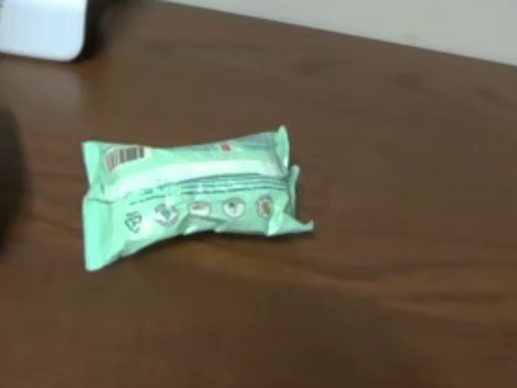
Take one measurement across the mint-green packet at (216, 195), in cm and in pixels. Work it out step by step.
True span ≈ 11.4 cm
Opposite edges: (83, 206), (293, 190)
Span in pixels = sqrt((293 - 83)^2 + (206 - 190)^2) = 211 px
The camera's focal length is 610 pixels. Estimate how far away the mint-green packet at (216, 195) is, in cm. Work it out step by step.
Depth = focal length * true span / span in pixels = 610 * 11.4 / 211 = 33.0 cm
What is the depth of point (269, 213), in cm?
33.1
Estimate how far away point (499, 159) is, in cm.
45.6
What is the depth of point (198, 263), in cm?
32.1
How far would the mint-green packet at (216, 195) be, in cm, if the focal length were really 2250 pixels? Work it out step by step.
Depth = focal length * true span / span in pixels = 2250 * 11.4 / 211 = 121.6 cm
